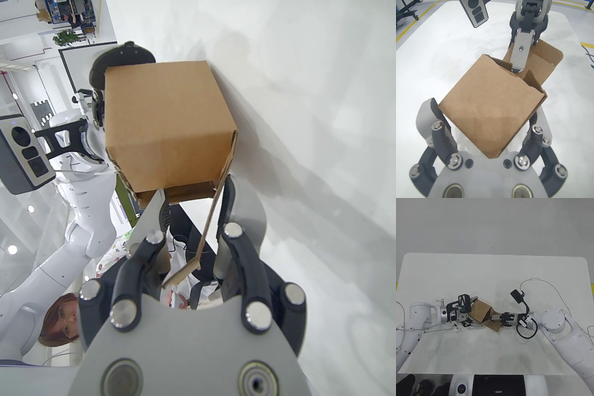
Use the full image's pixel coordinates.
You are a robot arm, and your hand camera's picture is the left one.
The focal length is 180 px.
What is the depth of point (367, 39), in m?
0.056
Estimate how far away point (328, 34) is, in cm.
6.6
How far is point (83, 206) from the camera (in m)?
0.394
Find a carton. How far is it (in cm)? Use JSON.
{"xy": [163, 123], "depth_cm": 10.4}
